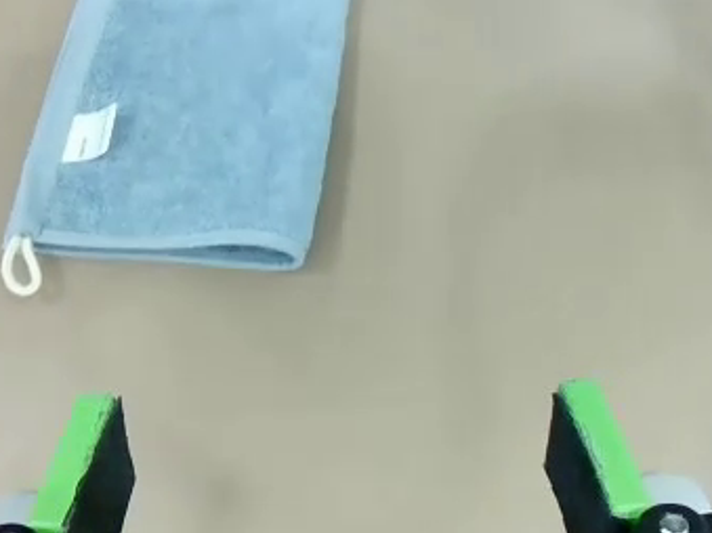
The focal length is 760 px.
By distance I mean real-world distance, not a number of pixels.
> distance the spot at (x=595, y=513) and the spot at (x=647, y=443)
10.6 inches
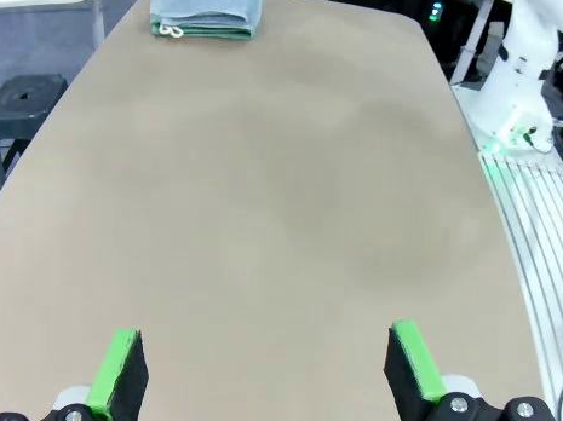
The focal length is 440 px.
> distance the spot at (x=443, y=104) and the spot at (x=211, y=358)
21.1 inches
